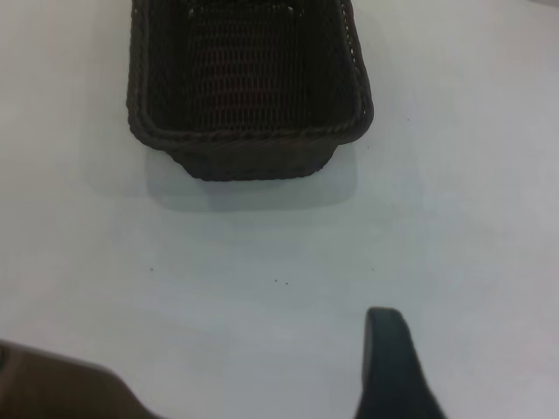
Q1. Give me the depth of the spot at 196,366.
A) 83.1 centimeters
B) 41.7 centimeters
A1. B)

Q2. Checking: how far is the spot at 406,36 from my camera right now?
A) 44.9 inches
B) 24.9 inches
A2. B)

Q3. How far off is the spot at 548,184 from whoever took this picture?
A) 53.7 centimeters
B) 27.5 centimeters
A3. A)

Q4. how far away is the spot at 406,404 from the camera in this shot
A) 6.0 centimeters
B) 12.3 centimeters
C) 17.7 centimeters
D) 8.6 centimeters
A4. D)

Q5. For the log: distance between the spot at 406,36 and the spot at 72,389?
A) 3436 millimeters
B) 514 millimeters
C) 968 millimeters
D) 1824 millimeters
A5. B)

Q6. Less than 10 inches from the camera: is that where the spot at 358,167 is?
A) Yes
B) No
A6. B)

